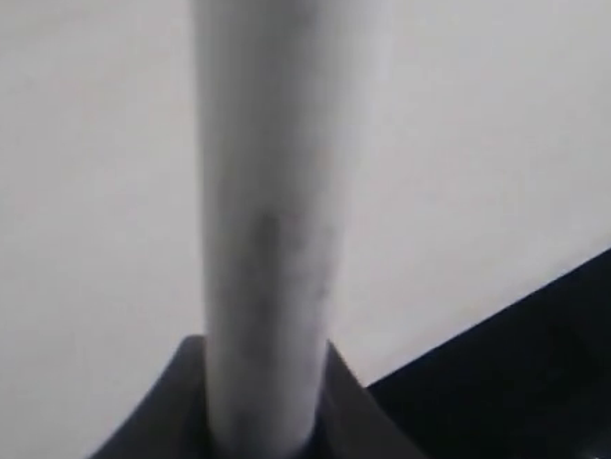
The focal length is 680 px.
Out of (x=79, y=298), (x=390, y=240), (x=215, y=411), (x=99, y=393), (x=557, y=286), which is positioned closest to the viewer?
(x=215, y=411)

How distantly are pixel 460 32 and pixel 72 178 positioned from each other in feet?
0.447

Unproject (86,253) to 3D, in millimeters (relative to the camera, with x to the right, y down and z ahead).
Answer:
(-70, 8, 213)

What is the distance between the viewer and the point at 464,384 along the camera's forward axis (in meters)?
0.321

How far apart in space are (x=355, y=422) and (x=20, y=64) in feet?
0.472

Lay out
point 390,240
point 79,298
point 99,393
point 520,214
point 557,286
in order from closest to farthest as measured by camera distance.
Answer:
point 79,298 → point 99,393 → point 390,240 → point 520,214 → point 557,286

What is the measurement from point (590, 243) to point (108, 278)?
8.10 inches

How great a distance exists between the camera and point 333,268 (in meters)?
0.244

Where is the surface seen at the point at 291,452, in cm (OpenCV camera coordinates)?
(-0.2, 2.8, 8.7)

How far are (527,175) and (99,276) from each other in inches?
6.56

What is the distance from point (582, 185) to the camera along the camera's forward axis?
28.8 cm

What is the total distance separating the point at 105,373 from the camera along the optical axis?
23.7 cm

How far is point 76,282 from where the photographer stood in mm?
216

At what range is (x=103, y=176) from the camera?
0.670 feet

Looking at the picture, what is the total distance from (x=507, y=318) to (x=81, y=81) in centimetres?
21.4

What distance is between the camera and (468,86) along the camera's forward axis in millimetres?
244

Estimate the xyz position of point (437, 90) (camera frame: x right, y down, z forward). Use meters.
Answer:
(0.045, -0.048, 0.239)

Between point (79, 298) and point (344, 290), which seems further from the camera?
point (344, 290)

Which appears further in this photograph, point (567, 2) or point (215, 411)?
point (567, 2)

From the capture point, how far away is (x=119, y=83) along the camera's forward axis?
0.638 feet

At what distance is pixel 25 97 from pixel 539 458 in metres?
0.288

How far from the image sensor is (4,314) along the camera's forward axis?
0.693 feet

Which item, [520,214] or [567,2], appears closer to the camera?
[567,2]
